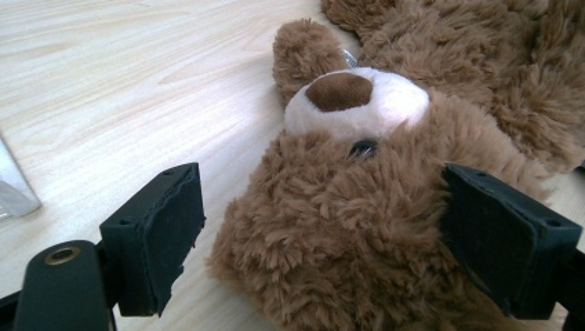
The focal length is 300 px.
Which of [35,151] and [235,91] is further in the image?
[235,91]

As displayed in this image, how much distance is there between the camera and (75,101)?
0.616ft

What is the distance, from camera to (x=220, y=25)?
246 mm

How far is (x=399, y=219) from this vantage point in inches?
3.63

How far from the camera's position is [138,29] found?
22.4cm

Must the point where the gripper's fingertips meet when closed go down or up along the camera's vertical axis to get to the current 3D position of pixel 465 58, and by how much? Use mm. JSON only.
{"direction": "up", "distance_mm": 67}

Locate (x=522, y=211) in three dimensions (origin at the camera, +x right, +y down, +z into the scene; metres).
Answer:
(0.051, 0.010, 0.066)

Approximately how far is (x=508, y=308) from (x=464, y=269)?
14mm

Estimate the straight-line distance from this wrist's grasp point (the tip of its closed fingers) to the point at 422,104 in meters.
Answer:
0.059

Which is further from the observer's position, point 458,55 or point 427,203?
point 458,55

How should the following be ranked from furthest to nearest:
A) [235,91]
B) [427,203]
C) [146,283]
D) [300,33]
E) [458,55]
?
[235,91]
[300,33]
[458,55]
[427,203]
[146,283]

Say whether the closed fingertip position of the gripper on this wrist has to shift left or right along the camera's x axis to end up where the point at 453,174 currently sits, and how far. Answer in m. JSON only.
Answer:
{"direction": "right", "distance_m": 0.037}

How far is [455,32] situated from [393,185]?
0.390ft

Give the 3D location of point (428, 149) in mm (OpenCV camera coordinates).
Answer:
(48, -6, 106)

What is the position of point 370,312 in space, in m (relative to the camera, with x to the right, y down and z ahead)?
(0.024, 0.044, 0.090)

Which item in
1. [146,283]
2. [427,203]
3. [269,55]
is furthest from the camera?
[269,55]

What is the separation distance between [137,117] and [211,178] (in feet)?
0.209

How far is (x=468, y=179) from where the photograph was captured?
82 mm

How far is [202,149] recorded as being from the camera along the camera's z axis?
196 mm

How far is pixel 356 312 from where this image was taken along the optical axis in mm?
91

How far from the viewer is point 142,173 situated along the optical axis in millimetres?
180

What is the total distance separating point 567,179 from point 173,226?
1.151ft

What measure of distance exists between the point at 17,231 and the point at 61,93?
87mm

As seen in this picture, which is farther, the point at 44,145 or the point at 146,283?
the point at 44,145

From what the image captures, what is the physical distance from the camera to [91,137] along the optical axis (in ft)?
0.594

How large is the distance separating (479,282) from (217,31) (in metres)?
0.244

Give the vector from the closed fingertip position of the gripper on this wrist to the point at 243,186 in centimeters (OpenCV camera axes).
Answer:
(-4.1, 0.6, 7.9)
